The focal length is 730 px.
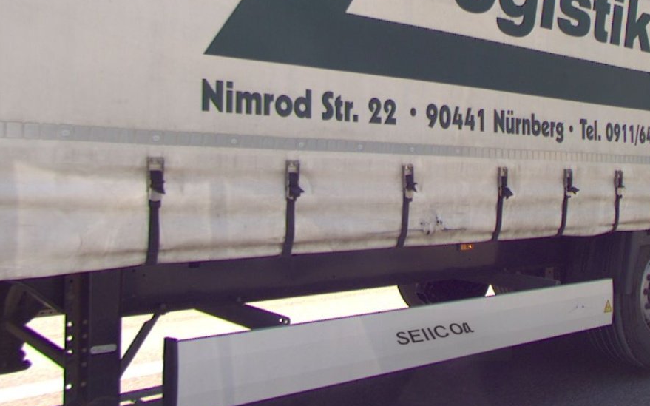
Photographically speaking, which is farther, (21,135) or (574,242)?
(574,242)

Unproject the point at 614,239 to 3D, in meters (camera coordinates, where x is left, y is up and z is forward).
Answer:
(-2.01, -0.24, 4.98)

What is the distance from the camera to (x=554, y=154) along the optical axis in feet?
13.6

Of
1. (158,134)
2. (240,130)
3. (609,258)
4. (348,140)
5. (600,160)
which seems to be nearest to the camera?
(158,134)

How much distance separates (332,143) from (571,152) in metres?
1.82

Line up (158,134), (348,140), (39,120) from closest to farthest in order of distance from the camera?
(39,120) < (158,134) < (348,140)

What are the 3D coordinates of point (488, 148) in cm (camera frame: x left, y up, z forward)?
(-85, 27, 376)

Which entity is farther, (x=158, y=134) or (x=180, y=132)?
(x=180, y=132)

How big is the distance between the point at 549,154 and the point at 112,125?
2534mm

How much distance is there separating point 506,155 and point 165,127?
2036mm

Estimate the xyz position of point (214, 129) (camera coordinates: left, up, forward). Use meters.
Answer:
(0.41, 0.27, 2.81)

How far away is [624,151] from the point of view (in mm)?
4589

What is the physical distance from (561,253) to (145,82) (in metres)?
3.01

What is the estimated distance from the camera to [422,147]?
3404 mm

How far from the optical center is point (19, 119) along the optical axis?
2392mm

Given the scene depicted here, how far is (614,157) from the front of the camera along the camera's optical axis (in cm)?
452

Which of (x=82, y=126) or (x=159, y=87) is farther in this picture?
(x=159, y=87)

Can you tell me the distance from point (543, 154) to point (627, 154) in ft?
2.95

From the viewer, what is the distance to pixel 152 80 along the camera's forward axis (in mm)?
2968

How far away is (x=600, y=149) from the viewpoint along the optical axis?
4.45 meters

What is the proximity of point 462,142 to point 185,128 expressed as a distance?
1.51m

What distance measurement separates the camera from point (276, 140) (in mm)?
2948

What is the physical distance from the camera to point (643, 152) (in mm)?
4783
